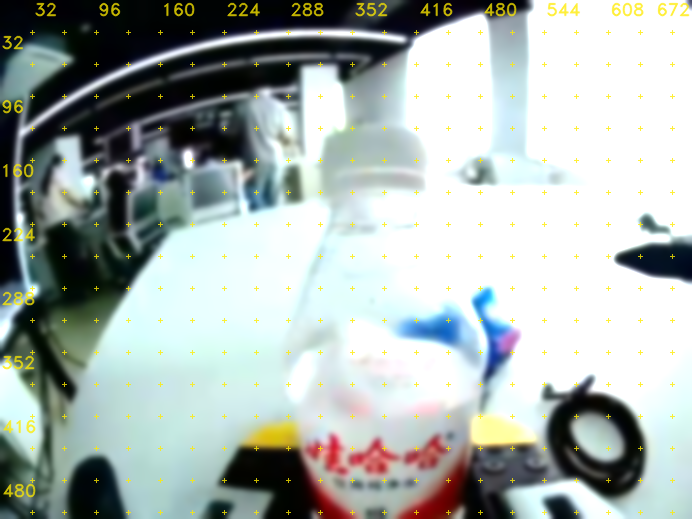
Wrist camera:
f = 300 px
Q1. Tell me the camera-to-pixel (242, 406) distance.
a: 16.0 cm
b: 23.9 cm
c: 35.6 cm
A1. b

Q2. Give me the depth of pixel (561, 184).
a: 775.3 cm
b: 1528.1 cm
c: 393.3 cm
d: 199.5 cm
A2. d

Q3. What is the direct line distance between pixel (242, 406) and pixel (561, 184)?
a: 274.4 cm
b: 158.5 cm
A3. a

